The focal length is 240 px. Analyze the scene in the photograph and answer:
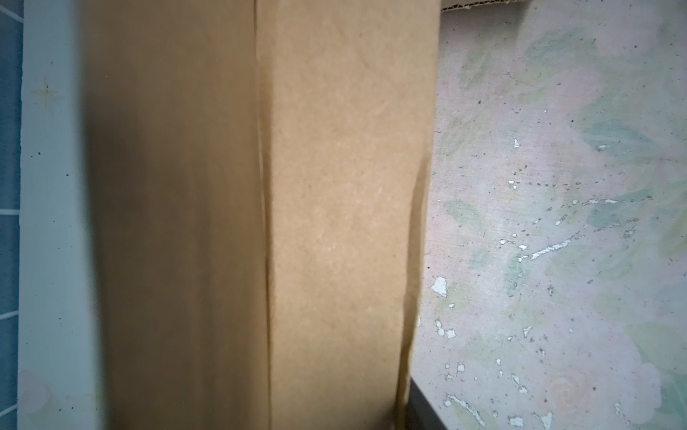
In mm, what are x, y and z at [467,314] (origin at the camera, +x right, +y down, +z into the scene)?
(120, 67, 217)

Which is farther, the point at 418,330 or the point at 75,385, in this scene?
the point at 75,385

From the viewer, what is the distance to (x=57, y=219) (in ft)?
0.92

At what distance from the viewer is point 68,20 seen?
262 millimetres

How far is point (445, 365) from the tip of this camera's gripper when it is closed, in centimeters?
17.6

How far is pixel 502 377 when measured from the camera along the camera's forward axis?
215mm

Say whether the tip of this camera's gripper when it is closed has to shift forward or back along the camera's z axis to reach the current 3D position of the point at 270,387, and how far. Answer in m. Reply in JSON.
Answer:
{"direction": "back", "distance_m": 0.026}

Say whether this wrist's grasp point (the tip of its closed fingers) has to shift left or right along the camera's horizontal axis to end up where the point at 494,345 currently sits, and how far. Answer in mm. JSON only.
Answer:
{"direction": "right", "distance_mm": 145}

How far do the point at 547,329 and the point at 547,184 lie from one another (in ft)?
0.38

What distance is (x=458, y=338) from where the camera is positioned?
0.22m

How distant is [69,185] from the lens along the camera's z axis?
0.901ft

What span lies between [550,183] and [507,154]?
0.135 ft

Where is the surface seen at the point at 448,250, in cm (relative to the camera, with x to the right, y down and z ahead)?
(10.3, 1.3, 21.6)

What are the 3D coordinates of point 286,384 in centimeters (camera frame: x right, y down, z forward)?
(-1.3, 3.9, 6.8)

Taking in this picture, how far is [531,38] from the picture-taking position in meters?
0.20

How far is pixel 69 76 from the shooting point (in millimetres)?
266

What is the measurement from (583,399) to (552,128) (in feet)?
0.71

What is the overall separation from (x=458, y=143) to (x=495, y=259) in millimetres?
101

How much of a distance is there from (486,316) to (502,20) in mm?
234

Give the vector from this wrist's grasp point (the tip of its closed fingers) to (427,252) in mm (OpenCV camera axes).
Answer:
(86, -35, 125)

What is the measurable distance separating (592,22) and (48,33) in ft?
1.72

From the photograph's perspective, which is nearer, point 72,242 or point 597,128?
point 597,128

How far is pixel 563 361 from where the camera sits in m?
0.21

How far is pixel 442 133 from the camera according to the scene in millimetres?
212

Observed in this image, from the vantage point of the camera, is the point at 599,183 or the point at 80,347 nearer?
the point at 599,183
